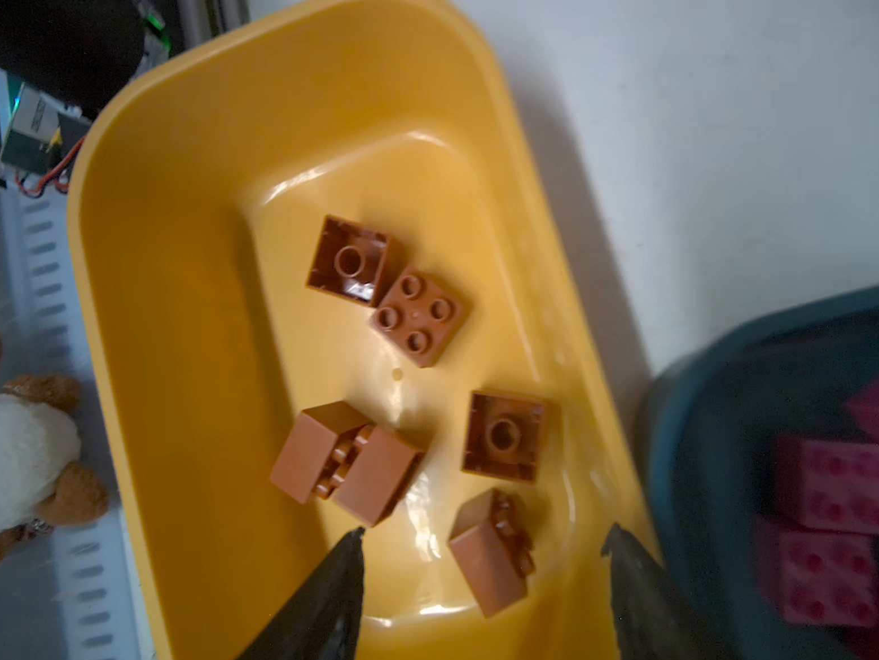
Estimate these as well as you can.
### Compute the displacement from the fingertips to the brown lego at (491, 554) in the end-effector frame.
0.2 centimeters right, 5.0 centimeters down and 3.4 centimeters forward to reach the brown lego at (491, 554).

